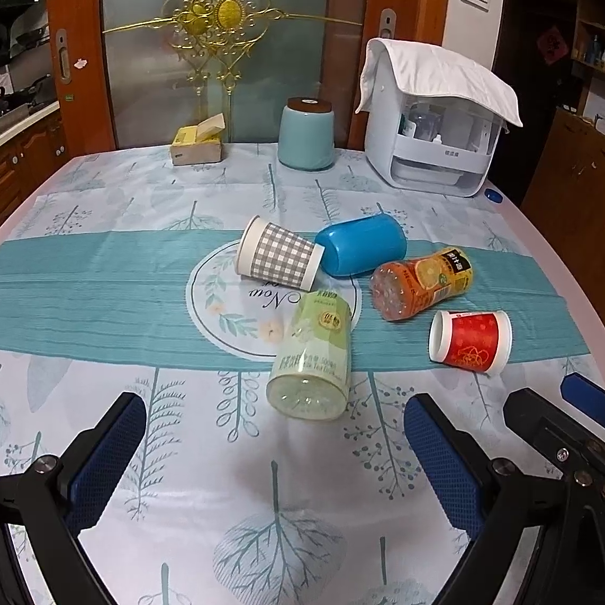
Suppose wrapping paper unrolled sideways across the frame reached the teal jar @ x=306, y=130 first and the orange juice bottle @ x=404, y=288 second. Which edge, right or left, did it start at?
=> left
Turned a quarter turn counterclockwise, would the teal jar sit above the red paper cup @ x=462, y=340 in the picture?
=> no
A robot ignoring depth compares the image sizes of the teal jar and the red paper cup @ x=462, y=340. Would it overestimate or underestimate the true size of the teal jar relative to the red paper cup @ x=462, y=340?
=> underestimate
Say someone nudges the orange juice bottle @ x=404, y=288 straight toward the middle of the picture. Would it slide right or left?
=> left
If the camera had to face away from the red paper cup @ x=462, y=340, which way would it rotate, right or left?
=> left
